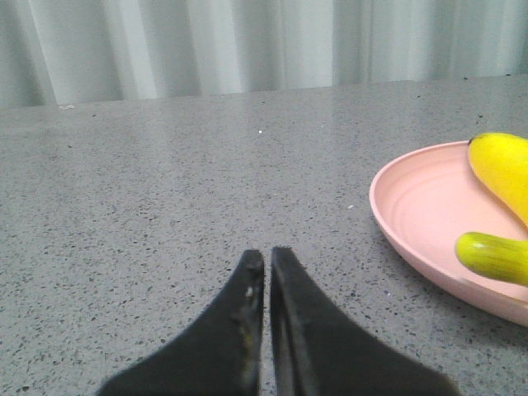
Prompt: Sideways move to line up with the plate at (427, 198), please. Give it in centimetres.
Response: right: 12.0

Prompt: Gripper needs to go left or right to reach the banana at (496, 257)?
Response: right

Prompt: remaining TCP advance to the banana at (496, 257)? Give it in centimetres.
Response: 3.7

Prompt: How far is the plate from where the picture was taken? Give it in centimetres.
Response: 29.4

